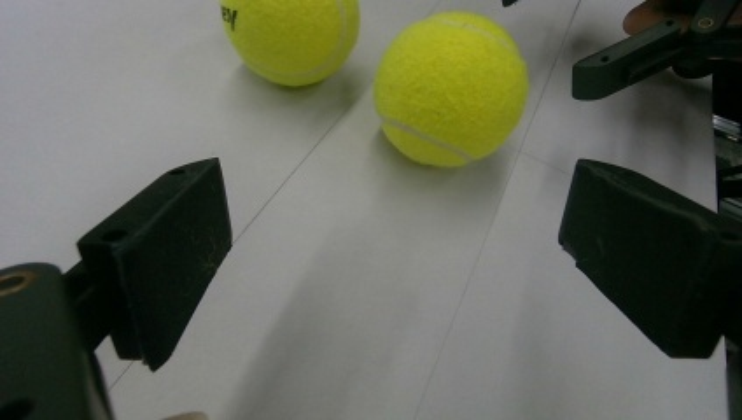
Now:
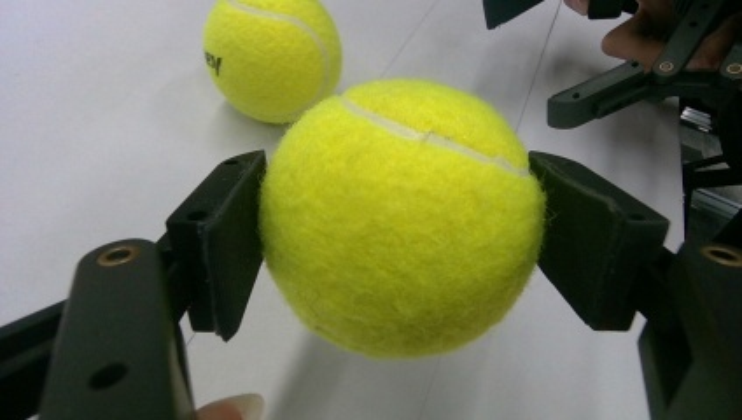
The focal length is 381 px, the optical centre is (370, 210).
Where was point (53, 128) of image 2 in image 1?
[68, 83]
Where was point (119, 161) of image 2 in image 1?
[132, 116]
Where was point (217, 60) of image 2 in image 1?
[233, 13]
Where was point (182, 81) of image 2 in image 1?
[199, 45]
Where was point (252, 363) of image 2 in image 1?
[255, 316]
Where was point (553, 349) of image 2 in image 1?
[573, 321]
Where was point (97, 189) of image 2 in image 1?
[108, 141]
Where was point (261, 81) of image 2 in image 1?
[276, 34]
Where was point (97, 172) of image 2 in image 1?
[109, 125]
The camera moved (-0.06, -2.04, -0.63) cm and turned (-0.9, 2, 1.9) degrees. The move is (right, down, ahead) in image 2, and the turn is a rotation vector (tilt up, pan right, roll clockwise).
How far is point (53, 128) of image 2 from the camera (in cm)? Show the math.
Match in image 1: (68, 83)
Lens distortion: small
Corrected for the turn = (68, 83) rotated by (0.9, -2, -1.9) degrees = (40, 83)
Disparity in y = 83 - 128 = -45 px
Pixels from centre = 83 - 210 = -127 px
Depth = (focal length × move down - pixels from centre × move ahead) / disparity = (381 × (-2.04) - (-127) × (-0.63)) / (-45) = (-777.24 - 80.01) / (-45) = -857.25 / (-45) = 19.1 cm
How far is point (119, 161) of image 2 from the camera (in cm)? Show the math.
Match in image 1: (132, 116)
Lens distortion: small
Corrected for the turn = (132, 116) rotated by (0.9, -2, -1.9) degrees = (109, 116)
Disparity in y = 116 - 161 = -45 px
Pixels from centre = 116 - 210 = -94 px
Depth = (focal length × move down - pixels from centre × move ahead) / disparity = (381 × (-2.04) - (-94) × (-0.63)) / (-45) = (-777.24 - 59.22) / (-45) = -836.46 / (-45) = 18.6 cm
